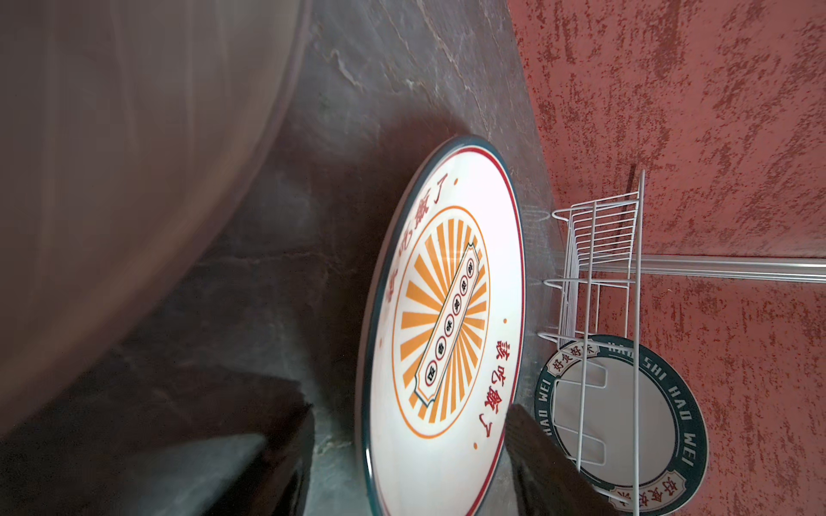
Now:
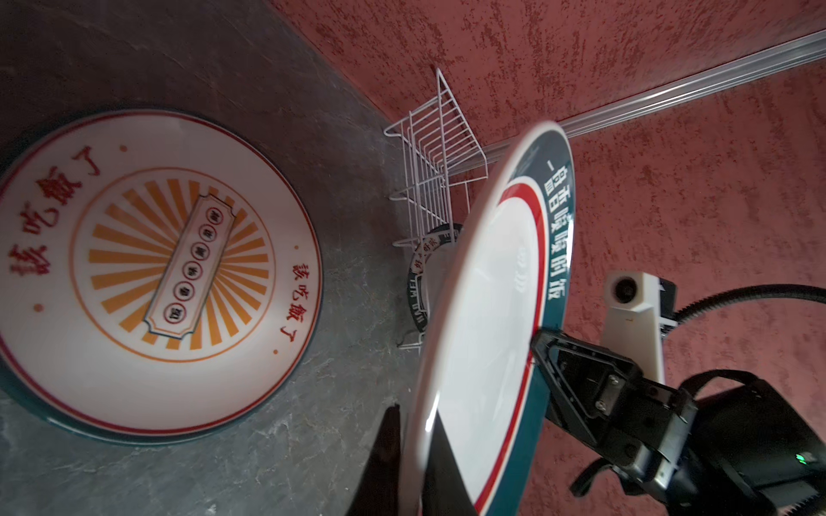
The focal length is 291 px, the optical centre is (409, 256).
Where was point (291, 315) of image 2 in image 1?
[488, 401]
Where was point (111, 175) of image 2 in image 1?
[440, 205]
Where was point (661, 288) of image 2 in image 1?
moved
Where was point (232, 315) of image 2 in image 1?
[456, 387]
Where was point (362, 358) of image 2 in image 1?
[502, 466]
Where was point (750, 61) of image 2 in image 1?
out of view
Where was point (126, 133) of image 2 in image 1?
[464, 168]
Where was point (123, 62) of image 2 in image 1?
[457, 98]
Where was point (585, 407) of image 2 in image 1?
out of view
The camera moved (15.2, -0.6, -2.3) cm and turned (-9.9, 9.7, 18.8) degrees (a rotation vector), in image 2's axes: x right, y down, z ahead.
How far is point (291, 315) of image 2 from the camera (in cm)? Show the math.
In image 1: (488, 401)
Lens distortion: small, but non-square pixels can throw off triangulation
Depth by eye ≈ 26.4 cm
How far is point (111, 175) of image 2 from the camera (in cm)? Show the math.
In image 1: (440, 205)
Lens distortion: small
With the camera's turn undone = (440, 205) rotated by (9.9, -9.7, -18.8) degrees = (364, 152)
Shift in x = 364 − 111 = 253 px
Pixels from centre = 364 − 409 = -45 px
Depth = (focal length × move right − pixels from centre × move ahead) / shift = (291 × 15.2 − (-45) × (-2.3)) / 253 = (4423.2 − 103.5) / 253 = 4319.7 / 253 = 17.1 cm
